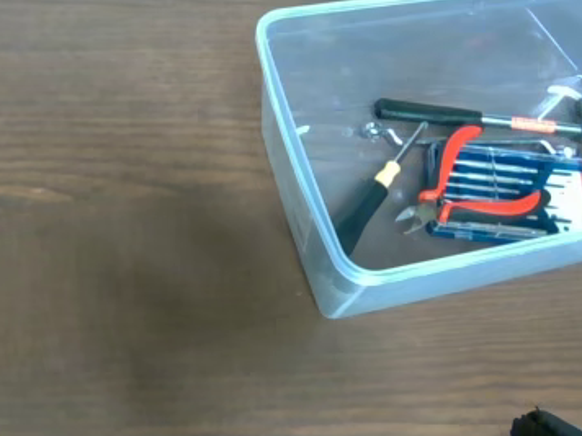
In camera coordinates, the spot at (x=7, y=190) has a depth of 14 inches.
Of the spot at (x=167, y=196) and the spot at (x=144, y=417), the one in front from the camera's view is the spot at (x=144, y=417).
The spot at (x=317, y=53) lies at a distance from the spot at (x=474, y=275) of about 7 inches.
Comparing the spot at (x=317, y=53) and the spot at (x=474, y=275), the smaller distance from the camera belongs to the spot at (x=474, y=275).
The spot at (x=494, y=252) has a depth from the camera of 11 inches.
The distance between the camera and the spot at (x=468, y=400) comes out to 13 inches.
